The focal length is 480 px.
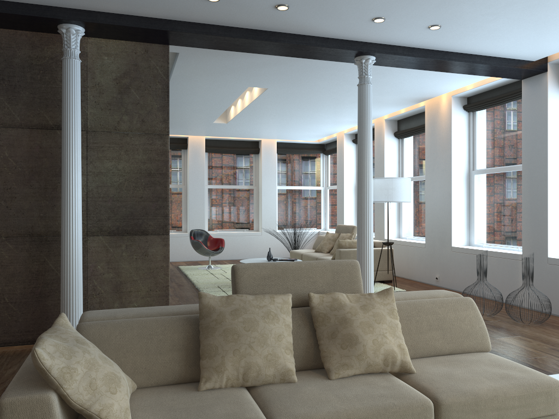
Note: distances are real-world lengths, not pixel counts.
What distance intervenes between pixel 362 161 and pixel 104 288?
293 centimetres

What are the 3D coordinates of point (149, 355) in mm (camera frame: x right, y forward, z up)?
(-641, 2383, -719)

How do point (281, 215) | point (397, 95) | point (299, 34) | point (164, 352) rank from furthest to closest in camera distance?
point (281, 215) → point (397, 95) → point (299, 34) → point (164, 352)

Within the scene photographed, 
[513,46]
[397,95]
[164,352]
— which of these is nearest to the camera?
[164,352]

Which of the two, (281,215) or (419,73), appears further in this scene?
(281,215)

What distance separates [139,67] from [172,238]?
7158 mm

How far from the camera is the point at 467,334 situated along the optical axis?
9.60 ft

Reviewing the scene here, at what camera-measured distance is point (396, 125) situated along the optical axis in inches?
374

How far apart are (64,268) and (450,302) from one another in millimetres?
3243

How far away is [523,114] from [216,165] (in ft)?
25.2

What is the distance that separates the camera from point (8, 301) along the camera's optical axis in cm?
443

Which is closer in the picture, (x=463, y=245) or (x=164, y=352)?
(x=164, y=352)

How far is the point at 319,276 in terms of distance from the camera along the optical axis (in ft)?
9.27

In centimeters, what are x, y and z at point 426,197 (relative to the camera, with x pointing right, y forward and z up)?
(246, 811, 21)

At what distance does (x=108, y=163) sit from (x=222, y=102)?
3.52 metres

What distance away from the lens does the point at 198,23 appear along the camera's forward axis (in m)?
4.53

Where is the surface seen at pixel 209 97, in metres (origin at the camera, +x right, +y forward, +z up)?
(-1.09, 7.53, 1.75)

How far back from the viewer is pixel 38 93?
14.8 ft

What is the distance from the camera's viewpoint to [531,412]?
238cm

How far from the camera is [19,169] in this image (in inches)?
175

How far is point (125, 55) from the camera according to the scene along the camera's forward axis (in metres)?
4.74

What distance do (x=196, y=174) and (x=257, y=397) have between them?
978cm

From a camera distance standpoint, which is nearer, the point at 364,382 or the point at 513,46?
the point at 364,382
